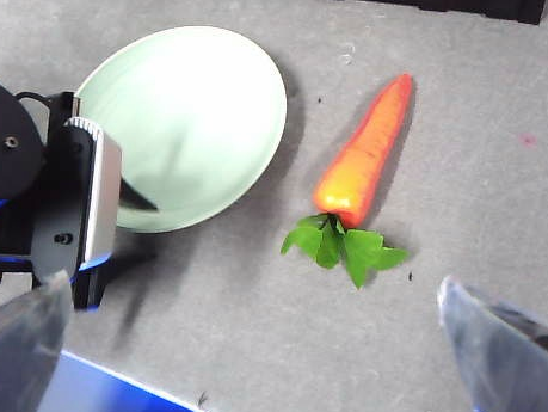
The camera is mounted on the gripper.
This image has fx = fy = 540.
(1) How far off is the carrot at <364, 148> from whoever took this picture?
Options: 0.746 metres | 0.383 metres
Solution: 0.383 metres
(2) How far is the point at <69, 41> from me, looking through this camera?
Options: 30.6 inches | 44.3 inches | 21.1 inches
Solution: 21.1 inches
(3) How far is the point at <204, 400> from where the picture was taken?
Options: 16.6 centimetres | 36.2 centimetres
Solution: 36.2 centimetres
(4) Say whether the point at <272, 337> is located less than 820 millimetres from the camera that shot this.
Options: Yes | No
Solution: Yes
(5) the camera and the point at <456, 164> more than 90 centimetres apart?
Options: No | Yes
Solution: No
